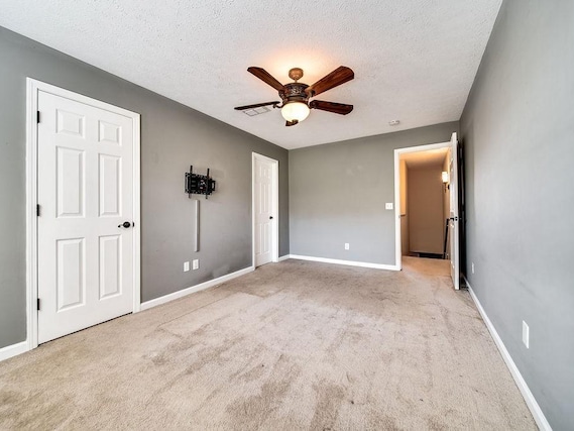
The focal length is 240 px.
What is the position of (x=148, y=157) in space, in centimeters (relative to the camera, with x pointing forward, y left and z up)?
(268, 158, 65)

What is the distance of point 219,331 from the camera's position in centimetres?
213

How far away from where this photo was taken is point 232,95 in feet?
9.25

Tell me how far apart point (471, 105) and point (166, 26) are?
321 cm

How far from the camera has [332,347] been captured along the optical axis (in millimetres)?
1907

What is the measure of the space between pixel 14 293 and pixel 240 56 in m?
2.66

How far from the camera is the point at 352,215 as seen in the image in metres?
4.74

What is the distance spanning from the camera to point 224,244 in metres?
3.68

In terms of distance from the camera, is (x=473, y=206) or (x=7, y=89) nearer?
(x=7, y=89)

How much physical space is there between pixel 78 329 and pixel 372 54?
142 inches

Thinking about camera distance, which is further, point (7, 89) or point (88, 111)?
point (88, 111)

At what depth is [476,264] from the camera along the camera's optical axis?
2739 mm

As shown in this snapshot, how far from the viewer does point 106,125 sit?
2.31 m

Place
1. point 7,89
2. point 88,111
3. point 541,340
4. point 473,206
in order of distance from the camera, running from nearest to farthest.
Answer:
point 541,340, point 7,89, point 88,111, point 473,206

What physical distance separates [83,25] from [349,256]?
4670 mm

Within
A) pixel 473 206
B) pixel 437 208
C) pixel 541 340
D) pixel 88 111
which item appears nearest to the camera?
pixel 541 340

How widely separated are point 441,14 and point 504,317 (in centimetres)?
222

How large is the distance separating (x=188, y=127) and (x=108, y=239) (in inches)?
65.9

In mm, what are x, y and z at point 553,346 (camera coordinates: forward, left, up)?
(1139, -1210, -598)

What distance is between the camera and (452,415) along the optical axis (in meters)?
1.29

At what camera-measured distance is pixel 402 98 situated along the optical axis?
3003 millimetres

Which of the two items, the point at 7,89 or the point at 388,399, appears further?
the point at 7,89

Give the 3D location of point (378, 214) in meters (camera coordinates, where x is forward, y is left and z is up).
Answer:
(4.49, -1.68, 0.02)
